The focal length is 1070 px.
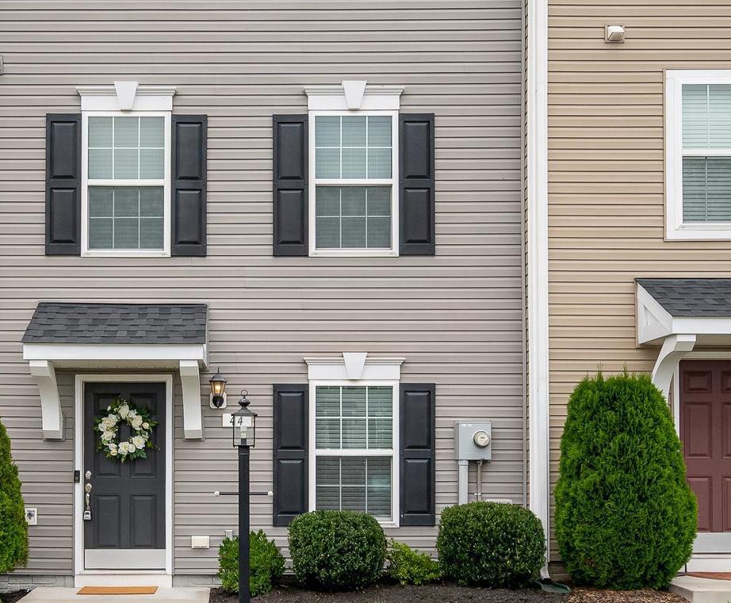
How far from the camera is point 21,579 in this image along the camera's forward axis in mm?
9486

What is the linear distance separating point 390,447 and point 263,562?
1599mm

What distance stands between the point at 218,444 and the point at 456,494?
2.20 meters

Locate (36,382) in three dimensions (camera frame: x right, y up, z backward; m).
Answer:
(-2.97, -0.73, -9.50)

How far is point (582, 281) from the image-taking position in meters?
9.76

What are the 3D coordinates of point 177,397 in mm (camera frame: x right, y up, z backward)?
(-1712, -874, -9696)

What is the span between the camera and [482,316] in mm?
9917

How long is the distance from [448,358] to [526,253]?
1.19 meters

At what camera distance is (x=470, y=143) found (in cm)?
994

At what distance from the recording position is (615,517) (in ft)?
29.4

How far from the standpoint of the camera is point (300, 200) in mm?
9764

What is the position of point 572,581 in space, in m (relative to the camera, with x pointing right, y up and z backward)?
(1.75, -2.39, -9.39)

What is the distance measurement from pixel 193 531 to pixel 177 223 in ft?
9.17

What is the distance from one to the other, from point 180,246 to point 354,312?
1.70 meters

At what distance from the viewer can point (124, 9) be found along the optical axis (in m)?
9.70

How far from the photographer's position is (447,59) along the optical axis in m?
9.93

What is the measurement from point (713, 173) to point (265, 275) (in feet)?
13.6

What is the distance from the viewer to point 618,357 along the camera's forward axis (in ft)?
32.1
